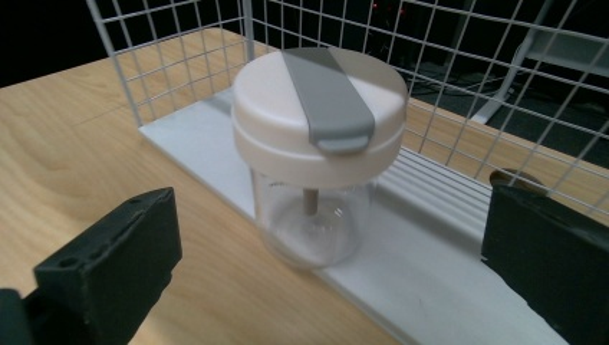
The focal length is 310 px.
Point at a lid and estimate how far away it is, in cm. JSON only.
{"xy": [321, 101], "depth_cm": 12.6}
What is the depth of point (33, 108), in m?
0.363
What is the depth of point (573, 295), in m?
0.062
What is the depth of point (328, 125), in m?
0.115
